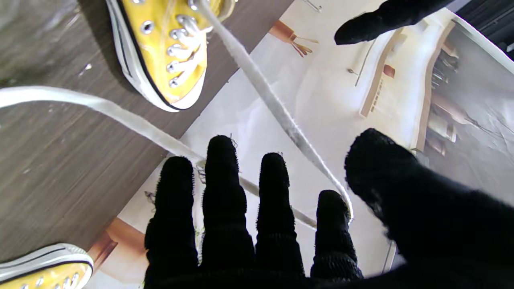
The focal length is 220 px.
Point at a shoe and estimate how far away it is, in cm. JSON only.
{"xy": [161, 28], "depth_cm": 14.9}
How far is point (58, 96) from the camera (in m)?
0.141
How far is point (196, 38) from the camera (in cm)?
16.9
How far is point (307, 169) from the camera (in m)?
0.508
